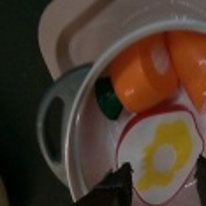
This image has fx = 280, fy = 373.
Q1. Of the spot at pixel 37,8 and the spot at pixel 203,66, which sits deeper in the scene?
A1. spot at pixel 37,8

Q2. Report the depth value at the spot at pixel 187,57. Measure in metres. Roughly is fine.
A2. 0.14

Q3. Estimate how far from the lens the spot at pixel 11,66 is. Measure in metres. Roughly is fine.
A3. 0.21

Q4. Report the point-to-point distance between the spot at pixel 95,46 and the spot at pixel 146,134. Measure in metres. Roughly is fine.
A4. 0.07

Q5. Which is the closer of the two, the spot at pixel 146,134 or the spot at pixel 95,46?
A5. spot at pixel 146,134

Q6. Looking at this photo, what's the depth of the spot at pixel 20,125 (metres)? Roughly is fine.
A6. 0.22

